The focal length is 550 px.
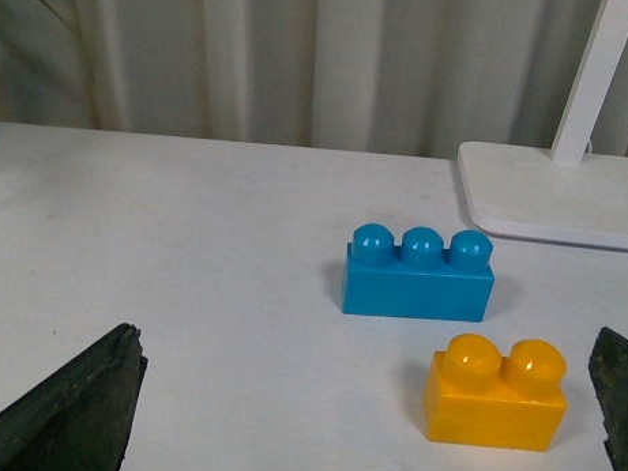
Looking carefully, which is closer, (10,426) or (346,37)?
(10,426)

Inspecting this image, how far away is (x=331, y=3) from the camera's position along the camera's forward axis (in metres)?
0.570

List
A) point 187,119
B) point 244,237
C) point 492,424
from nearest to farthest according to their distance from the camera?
point 492,424 < point 244,237 < point 187,119

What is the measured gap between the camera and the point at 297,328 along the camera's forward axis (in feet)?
1.177

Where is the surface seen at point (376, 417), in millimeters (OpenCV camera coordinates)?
(35, 102, 302)

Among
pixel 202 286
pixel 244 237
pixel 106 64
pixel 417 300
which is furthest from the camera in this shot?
pixel 106 64

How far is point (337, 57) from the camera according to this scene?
23.56 inches

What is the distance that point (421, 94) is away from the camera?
2.115 ft

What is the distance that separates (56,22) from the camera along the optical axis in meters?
0.620

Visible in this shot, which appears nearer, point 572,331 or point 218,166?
point 572,331

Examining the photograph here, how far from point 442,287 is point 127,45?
45.7 centimetres

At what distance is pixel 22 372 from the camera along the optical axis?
1.050 feet

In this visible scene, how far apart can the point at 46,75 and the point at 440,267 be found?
543 millimetres

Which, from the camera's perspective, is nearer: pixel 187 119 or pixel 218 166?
pixel 218 166

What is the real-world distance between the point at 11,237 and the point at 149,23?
0.299 m

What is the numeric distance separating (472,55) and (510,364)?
418mm

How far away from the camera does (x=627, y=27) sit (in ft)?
1.569

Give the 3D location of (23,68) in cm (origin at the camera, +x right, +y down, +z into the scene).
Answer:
(-34.4, -19.8, 64.1)

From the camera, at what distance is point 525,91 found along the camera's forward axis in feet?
1.977

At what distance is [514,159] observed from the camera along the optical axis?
555mm

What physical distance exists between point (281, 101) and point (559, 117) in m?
0.322

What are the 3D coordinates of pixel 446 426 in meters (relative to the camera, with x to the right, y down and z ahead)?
(0.069, 0.100, 0.282)

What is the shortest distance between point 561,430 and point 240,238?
0.876 ft
